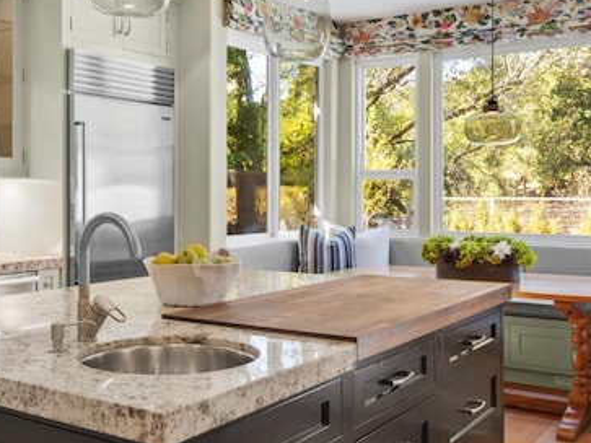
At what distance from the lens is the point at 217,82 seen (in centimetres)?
455

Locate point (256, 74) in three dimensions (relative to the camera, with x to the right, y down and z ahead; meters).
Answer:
(-0.28, -1.04, 5.21)

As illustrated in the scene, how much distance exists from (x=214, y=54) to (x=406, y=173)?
2021mm

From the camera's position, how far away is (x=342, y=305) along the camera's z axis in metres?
2.10

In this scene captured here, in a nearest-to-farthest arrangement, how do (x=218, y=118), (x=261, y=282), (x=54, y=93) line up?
(x=261, y=282), (x=54, y=93), (x=218, y=118)

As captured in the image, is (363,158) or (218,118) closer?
(218,118)

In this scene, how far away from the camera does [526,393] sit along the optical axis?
14.3 feet

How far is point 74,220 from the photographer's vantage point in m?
3.79

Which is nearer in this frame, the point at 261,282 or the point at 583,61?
the point at 261,282

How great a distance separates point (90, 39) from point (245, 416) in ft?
10.2

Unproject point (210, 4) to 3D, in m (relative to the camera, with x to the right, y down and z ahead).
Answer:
(-0.52, -1.34, 4.49)

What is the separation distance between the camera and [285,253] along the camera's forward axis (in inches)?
206

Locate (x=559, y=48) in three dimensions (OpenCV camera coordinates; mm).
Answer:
(1831, -1212, 5279)

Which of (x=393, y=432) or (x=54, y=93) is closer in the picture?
(x=393, y=432)

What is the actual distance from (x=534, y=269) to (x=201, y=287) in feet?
12.1

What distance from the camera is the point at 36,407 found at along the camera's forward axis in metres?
1.24

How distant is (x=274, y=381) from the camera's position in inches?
53.7

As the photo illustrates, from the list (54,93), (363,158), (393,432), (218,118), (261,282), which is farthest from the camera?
(363,158)

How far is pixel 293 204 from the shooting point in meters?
5.67

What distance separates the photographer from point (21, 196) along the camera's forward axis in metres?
3.98

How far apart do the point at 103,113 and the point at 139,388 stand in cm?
296

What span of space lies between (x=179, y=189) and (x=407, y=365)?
2918 millimetres

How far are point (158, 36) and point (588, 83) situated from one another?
9.63 ft
